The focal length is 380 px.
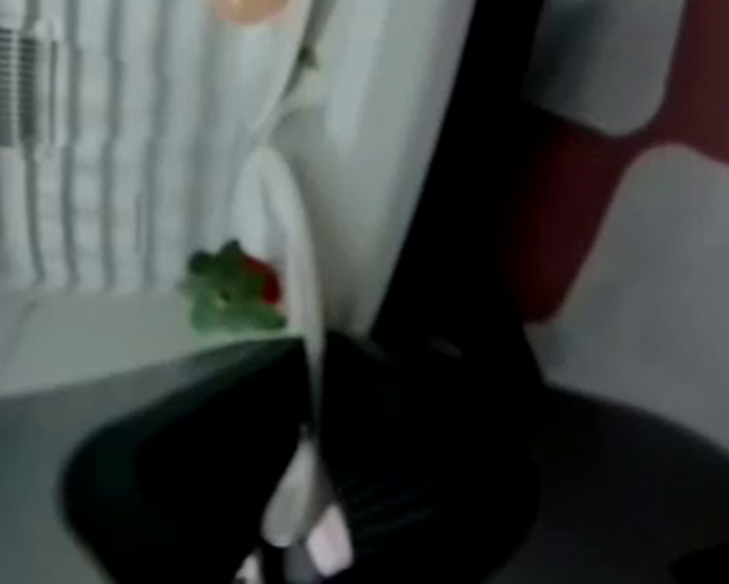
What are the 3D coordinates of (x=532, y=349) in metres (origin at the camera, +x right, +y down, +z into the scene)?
(0.057, 0.021, 0.134)

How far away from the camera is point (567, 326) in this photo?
107 millimetres

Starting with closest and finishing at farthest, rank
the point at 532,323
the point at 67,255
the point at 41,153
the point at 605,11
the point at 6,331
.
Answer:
1. the point at 605,11
2. the point at 532,323
3. the point at 41,153
4. the point at 6,331
5. the point at 67,255

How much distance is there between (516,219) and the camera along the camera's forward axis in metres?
0.12

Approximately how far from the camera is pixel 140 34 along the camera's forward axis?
0.590 ft

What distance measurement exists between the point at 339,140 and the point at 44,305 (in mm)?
297

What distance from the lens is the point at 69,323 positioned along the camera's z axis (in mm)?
259

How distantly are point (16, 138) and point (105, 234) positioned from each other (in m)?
0.10

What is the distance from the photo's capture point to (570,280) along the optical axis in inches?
4.14

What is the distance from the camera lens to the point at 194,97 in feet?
0.73

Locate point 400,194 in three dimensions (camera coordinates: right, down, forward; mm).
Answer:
(9, -23, 90)

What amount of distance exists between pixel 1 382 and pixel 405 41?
0.31m

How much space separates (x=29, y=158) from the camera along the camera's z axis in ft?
0.67

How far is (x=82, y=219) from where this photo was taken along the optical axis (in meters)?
0.25

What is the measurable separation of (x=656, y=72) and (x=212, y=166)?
0.27 meters

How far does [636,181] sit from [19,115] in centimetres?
33.1

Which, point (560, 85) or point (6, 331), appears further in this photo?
point (6, 331)

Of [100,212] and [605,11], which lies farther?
[100,212]

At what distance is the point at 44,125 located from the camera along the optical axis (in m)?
0.19

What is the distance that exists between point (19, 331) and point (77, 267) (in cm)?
6.9

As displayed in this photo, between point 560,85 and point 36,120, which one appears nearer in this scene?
point 560,85

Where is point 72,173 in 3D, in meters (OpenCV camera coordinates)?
(-0.213, -0.072, 0.223)

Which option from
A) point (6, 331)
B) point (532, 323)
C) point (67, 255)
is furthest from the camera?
point (67, 255)
